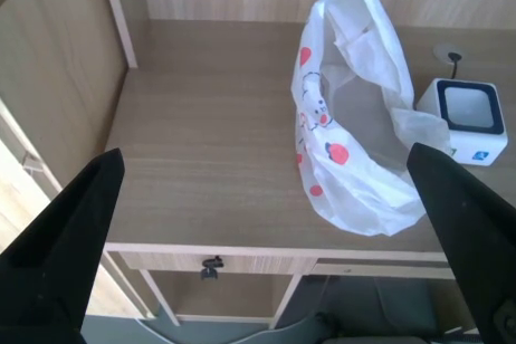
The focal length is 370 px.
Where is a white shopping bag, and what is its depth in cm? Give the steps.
Position in the image: (345, 173)
Edges: (305, 27), (411, 223)
Size in pixels = sqrt((411 - 305)^2 + (223 - 27)^2) = 223 px
True size ≈ 27.0 cm
Depth = focal length * true size / size in pixels = 370 * 27.0 / 223 = 44.8 cm
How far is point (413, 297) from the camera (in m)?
1.131
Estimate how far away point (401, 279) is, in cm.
116.2
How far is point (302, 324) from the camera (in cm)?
108.3
